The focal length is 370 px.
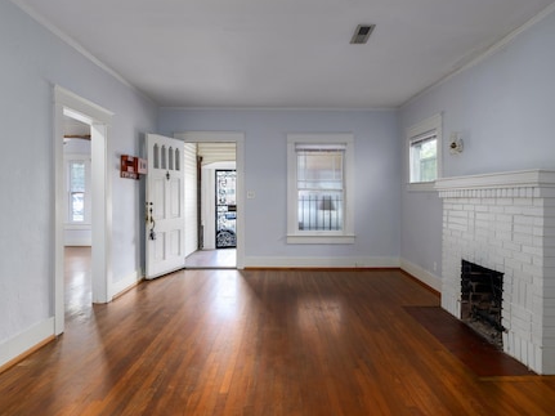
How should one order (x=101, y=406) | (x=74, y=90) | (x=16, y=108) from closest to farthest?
(x=101, y=406) → (x=16, y=108) → (x=74, y=90)

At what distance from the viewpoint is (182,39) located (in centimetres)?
346

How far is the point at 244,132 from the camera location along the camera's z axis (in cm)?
629

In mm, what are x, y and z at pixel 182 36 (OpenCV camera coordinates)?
(-870, -1578, 3401)

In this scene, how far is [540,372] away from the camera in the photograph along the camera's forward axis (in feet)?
8.73

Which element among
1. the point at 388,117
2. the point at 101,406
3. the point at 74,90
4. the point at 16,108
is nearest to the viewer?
the point at 101,406

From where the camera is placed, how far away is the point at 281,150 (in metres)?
6.29

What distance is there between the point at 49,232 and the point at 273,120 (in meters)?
3.90

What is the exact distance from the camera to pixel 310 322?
3.74 meters

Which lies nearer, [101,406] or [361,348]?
[101,406]

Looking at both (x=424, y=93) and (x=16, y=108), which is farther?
(x=424, y=93)

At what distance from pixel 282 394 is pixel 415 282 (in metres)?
3.56

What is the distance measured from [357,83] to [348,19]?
5.91 feet

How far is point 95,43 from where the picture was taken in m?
3.61

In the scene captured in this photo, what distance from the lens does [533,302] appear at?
107 inches

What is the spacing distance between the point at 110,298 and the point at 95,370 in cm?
187

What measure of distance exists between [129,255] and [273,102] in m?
3.11

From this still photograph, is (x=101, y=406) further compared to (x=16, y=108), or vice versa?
(x=16, y=108)

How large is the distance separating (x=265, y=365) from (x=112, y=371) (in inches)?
43.7

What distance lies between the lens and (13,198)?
9.53ft

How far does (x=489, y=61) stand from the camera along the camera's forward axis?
366 cm

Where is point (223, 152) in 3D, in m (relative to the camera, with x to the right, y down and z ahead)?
(-1.23, -1.29, 8.62)

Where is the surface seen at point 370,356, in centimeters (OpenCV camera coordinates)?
(74, 117, 297)
